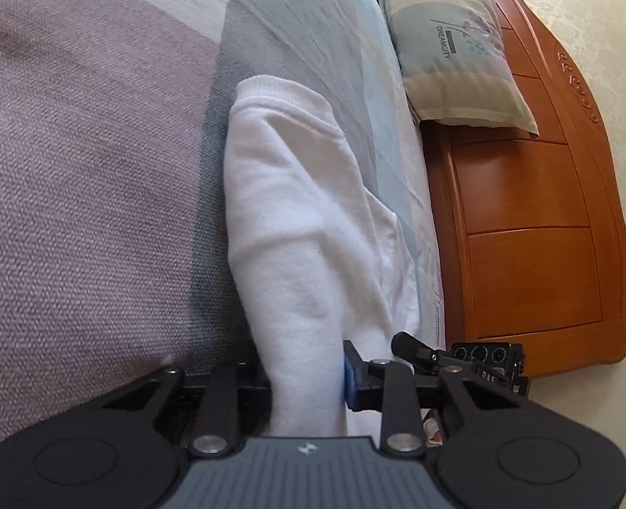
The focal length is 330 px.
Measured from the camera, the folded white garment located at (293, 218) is 11.6cm away.
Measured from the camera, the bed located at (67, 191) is 7.1cm away.
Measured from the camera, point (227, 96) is 13.7cm away.
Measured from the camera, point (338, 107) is 26.8cm away.
